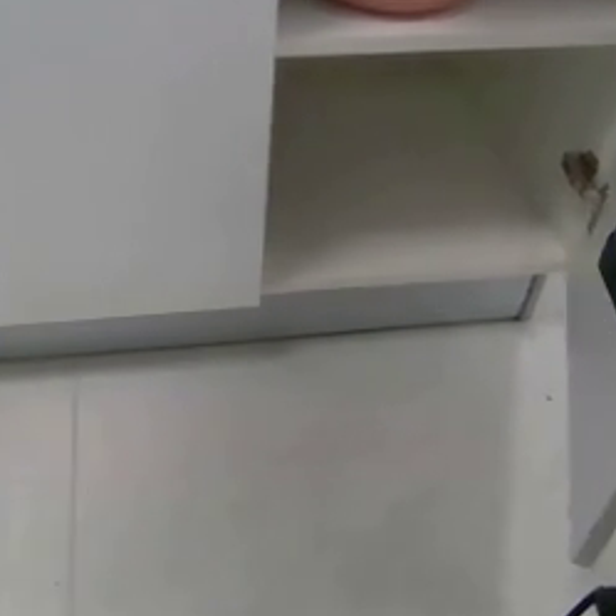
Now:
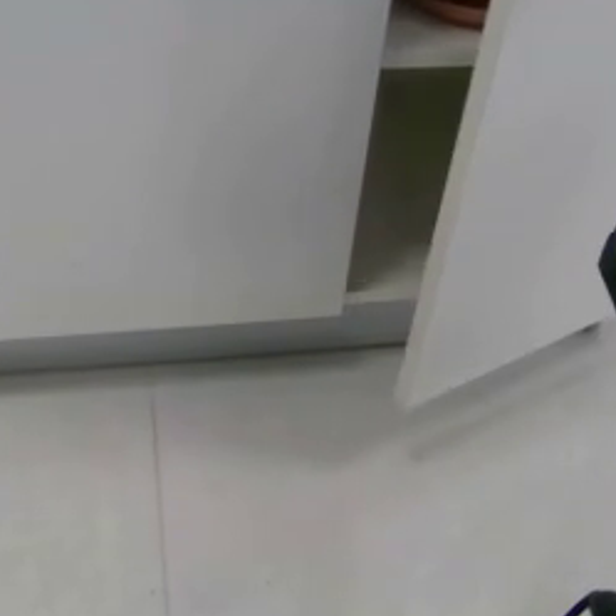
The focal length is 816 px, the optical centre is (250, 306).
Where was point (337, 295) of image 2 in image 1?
[254, 286]
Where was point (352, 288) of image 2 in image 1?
[269, 279]
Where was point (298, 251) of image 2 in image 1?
[208, 242]
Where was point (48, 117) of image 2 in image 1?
out of view
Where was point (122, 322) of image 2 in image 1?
[35, 315]
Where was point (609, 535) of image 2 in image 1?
[525, 527]
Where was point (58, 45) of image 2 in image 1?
out of view
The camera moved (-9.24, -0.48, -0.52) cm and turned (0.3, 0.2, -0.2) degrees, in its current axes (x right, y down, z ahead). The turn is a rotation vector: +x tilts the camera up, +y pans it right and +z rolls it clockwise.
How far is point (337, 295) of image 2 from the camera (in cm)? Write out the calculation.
In image 1: (254, 286)
Lens distortion: small
Without the rotation = (254, 286) rotated by (-0.3, -0.2, 0.2) degrees = (251, 290)
Parallax in x = 251 - 337 = -86 px
Pixels from centre = 251 - 250 = 1 px
Depth = (focal length * move right - pixels from centre * move ahead) / parallax = (816 * (-9.24) - 1 * (-0.52)) / (-86) = (-7539.84 - (-0.52)) / (-86) = -7539.32 / (-86) = 87.7 cm
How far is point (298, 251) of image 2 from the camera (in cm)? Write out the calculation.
In image 1: (208, 242)
Lens distortion: small
Without the rotation = (208, 242) rotated by (-0.3, -0.2, 0.2) degrees = (205, 246)
Parallax in x = 205 - 298 = -93 px
Pixels from centre = 205 - 250 = -45 px
Depth = (focal length * move right - pixels from centre * move ahead) / parallax = (816 * (-9.24) - (-45) * (-0.52)) / (-93) = (-7539.84 - 23.4) / (-93) = -7563.24 / (-93) = 81.3 cm
